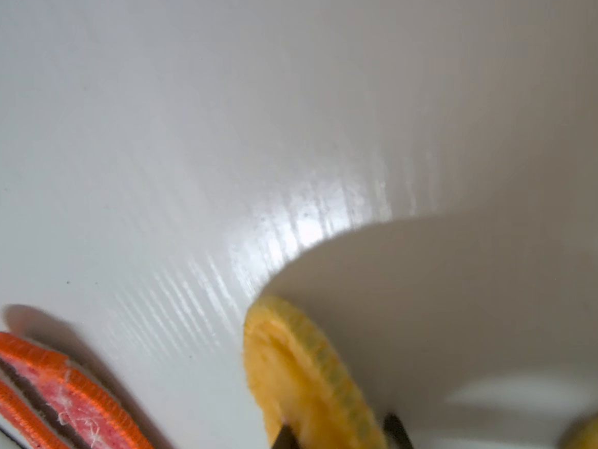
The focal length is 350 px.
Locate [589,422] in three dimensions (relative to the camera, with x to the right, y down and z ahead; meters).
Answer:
(0.062, 0.039, 0.064)

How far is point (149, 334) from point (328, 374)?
0.068m

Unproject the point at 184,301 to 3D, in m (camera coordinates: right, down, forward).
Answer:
(-0.030, 0.020, 0.097)

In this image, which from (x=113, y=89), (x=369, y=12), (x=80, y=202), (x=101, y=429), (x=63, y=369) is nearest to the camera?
(x=369, y=12)

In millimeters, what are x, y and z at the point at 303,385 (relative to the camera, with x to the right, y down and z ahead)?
(1, 34, 75)

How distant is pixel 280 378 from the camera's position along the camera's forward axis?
8.2 cm

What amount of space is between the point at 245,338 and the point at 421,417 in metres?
0.050

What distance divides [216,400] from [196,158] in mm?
86

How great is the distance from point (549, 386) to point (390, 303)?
3.6cm

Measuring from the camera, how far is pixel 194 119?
0.065 metres

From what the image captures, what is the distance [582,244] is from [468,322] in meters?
0.024

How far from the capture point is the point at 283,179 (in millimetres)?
65

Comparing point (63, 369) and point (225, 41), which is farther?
point (63, 369)

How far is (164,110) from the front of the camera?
67 millimetres

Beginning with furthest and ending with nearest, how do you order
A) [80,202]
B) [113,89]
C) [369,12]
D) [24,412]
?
1. [24,412]
2. [80,202]
3. [113,89]
4. [369,12]

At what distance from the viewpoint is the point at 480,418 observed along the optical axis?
7.6cm

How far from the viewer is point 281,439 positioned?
3.36 inches

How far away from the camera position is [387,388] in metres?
0.084

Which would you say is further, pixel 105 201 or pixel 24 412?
pixel 24 412

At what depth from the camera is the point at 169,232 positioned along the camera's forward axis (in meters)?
0.084

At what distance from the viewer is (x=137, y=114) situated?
0.228 feet

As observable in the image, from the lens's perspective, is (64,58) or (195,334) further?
(195,334)

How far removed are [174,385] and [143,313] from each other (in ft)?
0.115
